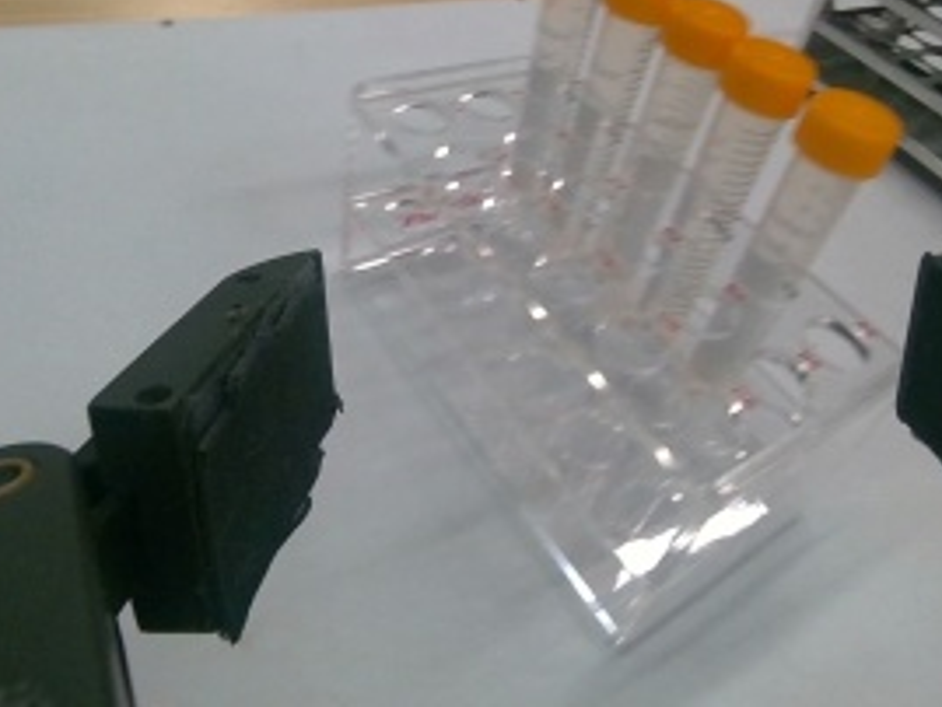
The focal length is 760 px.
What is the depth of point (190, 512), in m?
0.065
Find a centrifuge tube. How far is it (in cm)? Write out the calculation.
Position in the image: (852, 131)
Edges: (691, 369), (871, 98)
Apparent span = √((871 - 691)² + (369 - 98)²) = 325 px
True span ≈ 7.3 cm
Distance = focal length × true span / apparent span = 760 × 7.3 / 325 = 17.1 cm
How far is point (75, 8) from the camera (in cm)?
39.1
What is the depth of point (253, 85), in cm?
33.8
